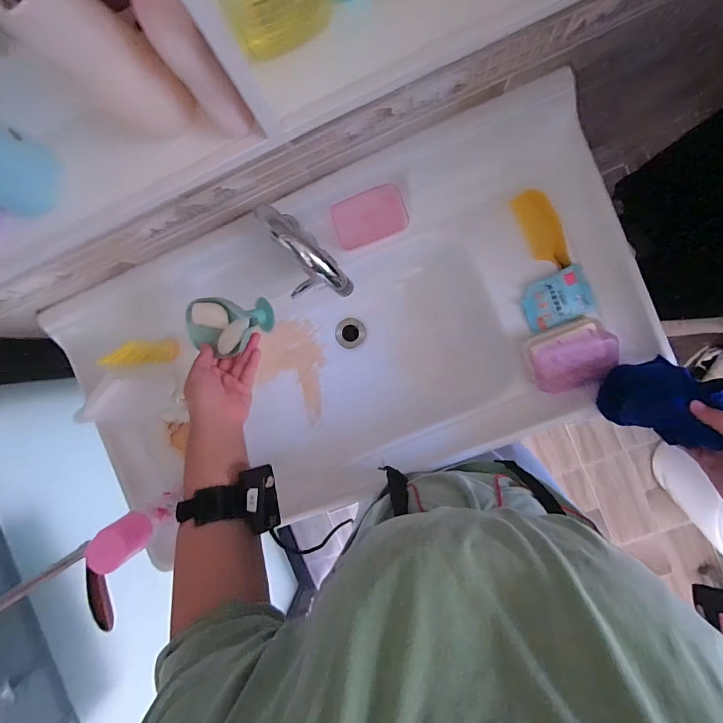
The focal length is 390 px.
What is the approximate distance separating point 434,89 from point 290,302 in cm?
41.6

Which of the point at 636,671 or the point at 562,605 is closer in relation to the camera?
the point at 636,671

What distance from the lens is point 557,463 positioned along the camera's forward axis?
4.489ft

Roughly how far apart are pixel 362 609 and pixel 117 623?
2.110ft

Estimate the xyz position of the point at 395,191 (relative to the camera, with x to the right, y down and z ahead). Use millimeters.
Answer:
(53, -262, 598)

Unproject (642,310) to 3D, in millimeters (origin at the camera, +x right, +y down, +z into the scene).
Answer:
(411, -74, 568)

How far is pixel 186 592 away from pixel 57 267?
0.449 meters

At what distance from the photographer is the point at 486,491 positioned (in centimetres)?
44.8

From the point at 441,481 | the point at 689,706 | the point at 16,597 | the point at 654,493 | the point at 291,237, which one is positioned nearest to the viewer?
the point at 689,706

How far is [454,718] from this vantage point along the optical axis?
205 mm

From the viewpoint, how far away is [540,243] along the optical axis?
1.996 feet

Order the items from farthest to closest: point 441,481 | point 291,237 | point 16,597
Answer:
1. point 16,597
2. point 441,481
3. point 291,237

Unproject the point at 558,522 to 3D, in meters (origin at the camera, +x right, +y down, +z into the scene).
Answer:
(0.158, 0.129, 0.312)

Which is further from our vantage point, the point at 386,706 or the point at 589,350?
the point at 589,350

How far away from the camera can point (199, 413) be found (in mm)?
457

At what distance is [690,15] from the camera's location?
2.123ft

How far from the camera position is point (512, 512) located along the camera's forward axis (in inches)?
13.00

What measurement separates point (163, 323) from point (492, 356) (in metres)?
0.586

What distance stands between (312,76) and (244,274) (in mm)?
441

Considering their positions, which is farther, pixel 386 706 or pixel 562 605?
pixel 562 605

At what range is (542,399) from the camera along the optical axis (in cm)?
62.7

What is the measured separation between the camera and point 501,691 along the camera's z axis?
215mm

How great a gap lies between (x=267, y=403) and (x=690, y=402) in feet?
2.058
